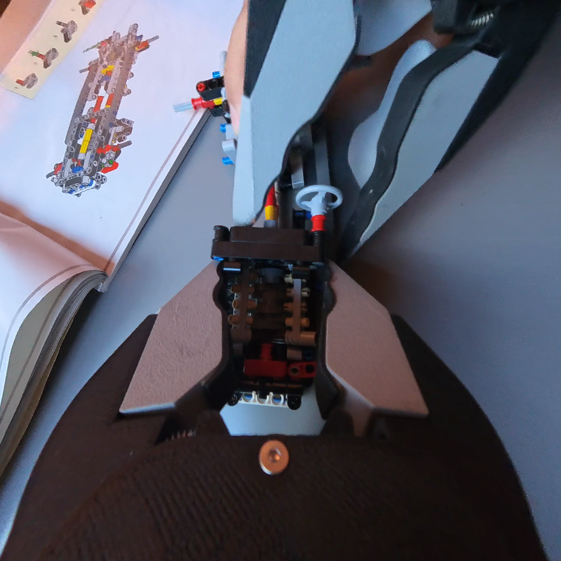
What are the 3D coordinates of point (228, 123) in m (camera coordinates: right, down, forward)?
(-0.036, -0.109, 0.173)

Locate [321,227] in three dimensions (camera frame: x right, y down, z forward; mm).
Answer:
(20, -26, 121)

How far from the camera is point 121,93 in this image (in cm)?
20.1

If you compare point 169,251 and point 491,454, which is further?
point 169,251

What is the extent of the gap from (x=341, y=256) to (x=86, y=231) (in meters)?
0.18

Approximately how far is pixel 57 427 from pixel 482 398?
0.623 feet

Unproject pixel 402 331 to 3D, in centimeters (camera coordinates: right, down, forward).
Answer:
(4.1, 1.7, 8.5)

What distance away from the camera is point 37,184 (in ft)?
0.64

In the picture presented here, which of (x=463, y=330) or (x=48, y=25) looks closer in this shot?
(x=463, y=330)

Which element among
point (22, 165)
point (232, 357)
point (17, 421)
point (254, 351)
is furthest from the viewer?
point (22, 165)

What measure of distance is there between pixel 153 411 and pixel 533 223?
0.22 m

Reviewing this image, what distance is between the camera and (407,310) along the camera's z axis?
154 millimetres

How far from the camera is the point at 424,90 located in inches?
3.70

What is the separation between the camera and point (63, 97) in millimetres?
206

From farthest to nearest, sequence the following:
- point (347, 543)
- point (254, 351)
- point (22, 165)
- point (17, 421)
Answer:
point (22, 165)
point (17, 421)
point (254, 351)
point (347, 543)

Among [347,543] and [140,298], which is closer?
[347,543]

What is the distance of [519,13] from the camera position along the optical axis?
84 millimetres

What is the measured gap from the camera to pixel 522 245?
15.4 cm

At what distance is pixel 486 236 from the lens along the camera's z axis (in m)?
0.16

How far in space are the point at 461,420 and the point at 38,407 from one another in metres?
0.24

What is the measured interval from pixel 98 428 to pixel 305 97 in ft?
0.38

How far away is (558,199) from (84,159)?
0.33 metres

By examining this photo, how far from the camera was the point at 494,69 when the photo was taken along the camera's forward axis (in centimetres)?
9.3
